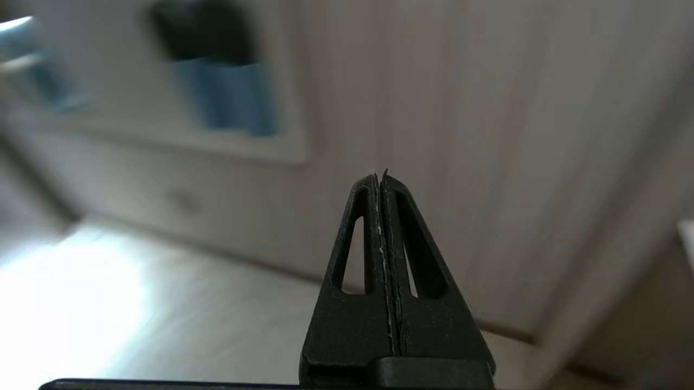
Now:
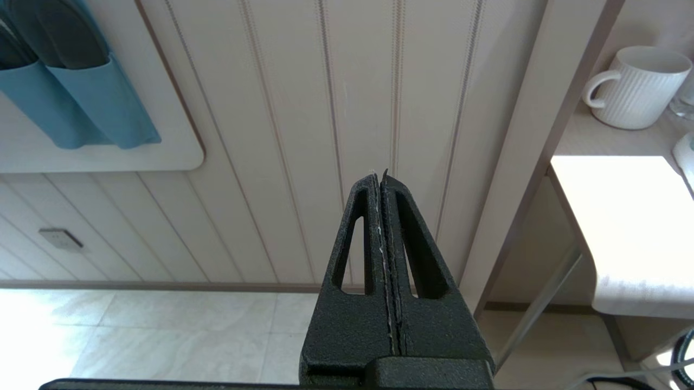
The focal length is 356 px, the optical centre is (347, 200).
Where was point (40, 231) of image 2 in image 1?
[168, 191]
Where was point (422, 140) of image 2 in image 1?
[530, 177]
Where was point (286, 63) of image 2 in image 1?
[408, 82]
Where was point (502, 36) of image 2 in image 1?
[650, 83]
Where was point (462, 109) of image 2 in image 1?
[582, 153]
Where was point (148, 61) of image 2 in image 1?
[288, 65]
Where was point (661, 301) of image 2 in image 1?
out of view
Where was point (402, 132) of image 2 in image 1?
[510, 165]
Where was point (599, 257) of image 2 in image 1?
out of view
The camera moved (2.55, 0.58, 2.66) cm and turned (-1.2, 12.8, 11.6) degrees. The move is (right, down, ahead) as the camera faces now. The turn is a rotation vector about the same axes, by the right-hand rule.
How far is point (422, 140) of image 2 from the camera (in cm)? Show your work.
Same point in image 1: (530, 177)
Lens distortion: small
Corrected for the turn = (530, 177) rotated by (1.2, -12.8, -11.6) degrees = (431, 146)
Parallax in x = 431 - 422 = 9 px, too small to triangulate
Depth by eye ≈ 68.0 cm
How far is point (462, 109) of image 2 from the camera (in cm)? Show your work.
Same point in image 1: (582, 153)
Lens distortion: small
Corrected for the turn = (582, 153) rotated by (1.2, -12.8, -11.6) degrees = (469, 117)
Parallax in y = 117 - 109 = 8 px, too small to triangulate
Depth by eye ≈ 62.7 cm
